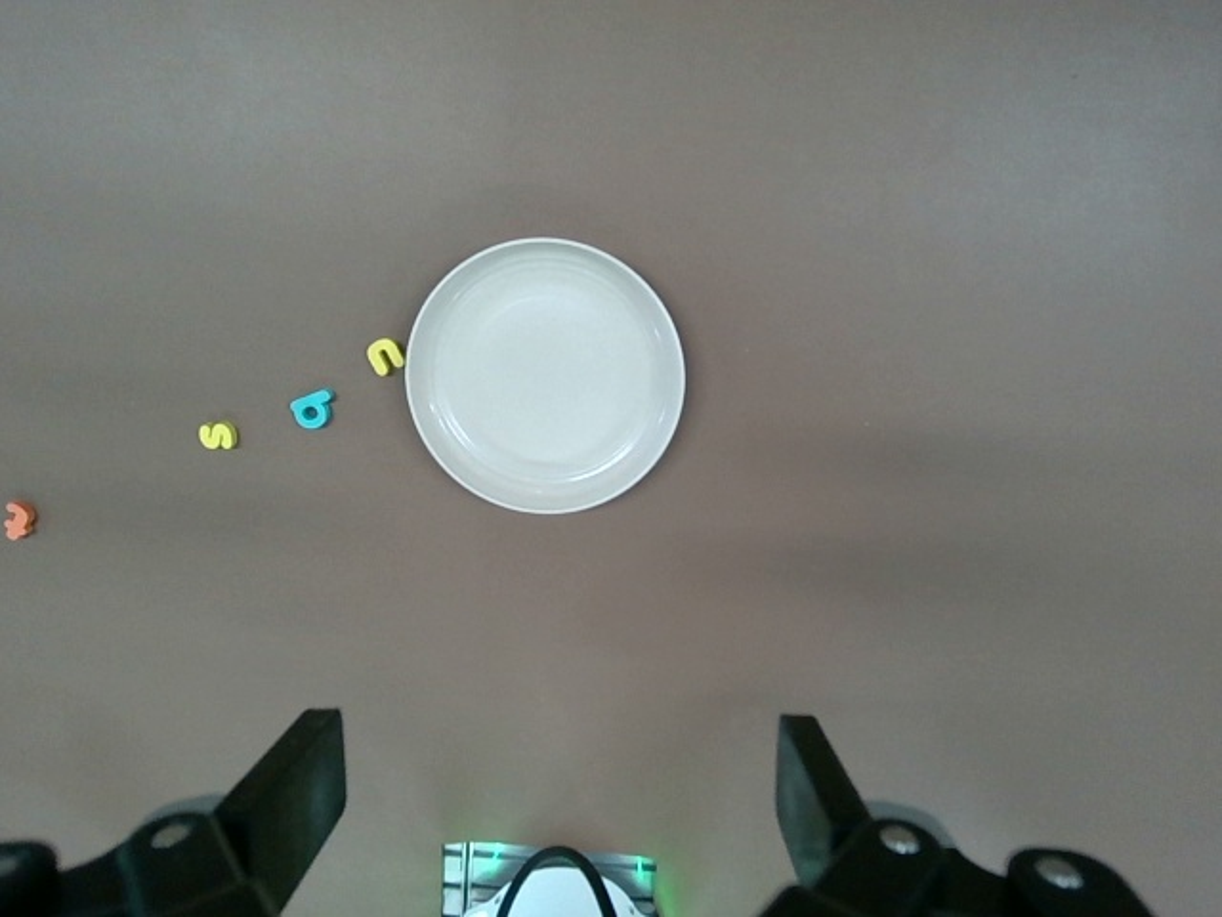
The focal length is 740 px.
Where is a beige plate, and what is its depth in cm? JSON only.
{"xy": [545, 377], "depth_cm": 54.7}
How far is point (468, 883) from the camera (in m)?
0.692
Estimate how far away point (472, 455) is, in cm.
55.8
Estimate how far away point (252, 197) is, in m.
0.515
